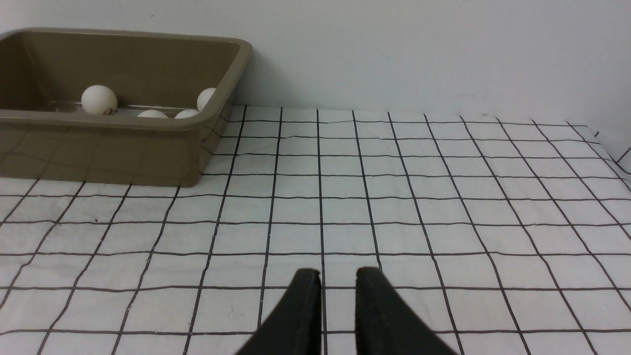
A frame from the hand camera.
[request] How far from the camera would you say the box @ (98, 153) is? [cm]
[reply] That's 42.6 cm.
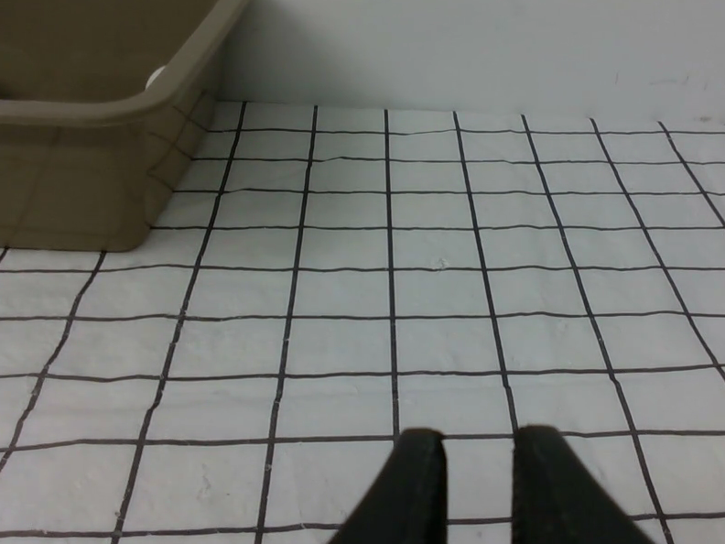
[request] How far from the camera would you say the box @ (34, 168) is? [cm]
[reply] That's 40.2 cm.
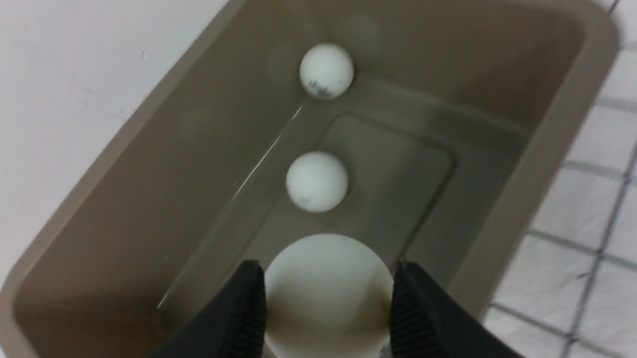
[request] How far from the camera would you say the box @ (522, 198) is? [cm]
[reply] That's 17.7 cm.
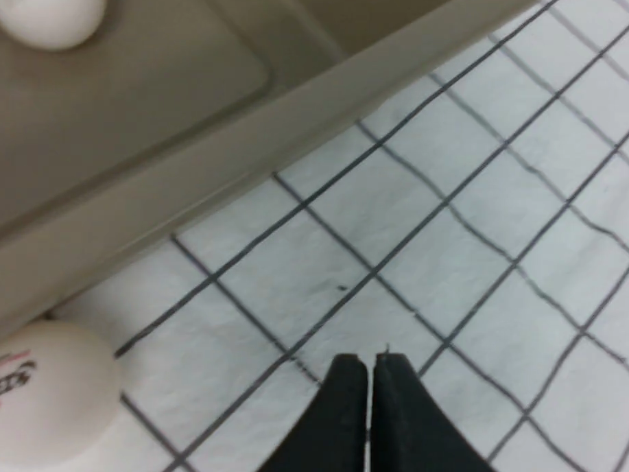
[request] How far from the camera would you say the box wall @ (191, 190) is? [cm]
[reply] That's 14.5 cm.
